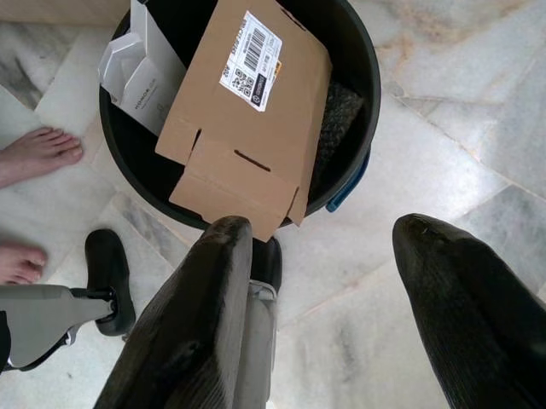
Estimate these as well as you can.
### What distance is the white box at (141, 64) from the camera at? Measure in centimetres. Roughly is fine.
35 centimetres

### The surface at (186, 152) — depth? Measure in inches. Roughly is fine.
11 inches

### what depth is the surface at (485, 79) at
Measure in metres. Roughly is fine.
0.62 metres

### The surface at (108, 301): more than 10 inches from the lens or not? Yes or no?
Yes

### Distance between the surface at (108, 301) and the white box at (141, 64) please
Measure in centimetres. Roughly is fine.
40 centimetres

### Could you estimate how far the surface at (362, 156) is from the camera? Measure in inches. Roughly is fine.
14 inches

